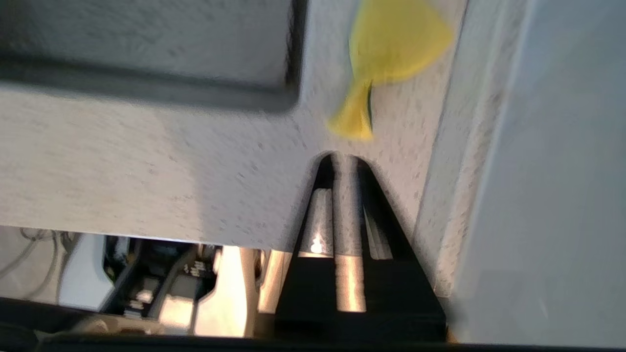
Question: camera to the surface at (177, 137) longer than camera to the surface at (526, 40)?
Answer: yes

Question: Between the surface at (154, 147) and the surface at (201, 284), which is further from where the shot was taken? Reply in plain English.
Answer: The surface at (201, 284) is the more distant one.

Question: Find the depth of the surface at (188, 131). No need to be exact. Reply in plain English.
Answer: The surface at (188, 131) sits about 9 in away.

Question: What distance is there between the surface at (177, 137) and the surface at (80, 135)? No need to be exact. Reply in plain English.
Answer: I'd say 3 in.

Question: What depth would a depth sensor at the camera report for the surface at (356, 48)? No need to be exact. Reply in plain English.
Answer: The depth is 8 in.

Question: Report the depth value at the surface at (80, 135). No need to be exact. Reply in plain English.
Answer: It's about 9 in away.

